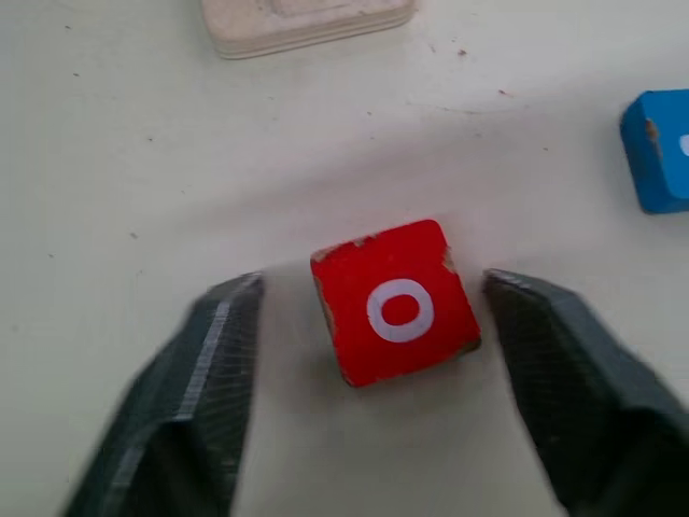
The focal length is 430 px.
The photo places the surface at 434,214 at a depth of 0.110 m.
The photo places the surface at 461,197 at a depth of 0.111 m.
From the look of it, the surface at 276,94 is 0.114 m from the camera.
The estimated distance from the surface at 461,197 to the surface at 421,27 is 0.051 m.
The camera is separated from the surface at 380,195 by 0.111 m.
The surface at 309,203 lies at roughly 0.110 m from the camera.
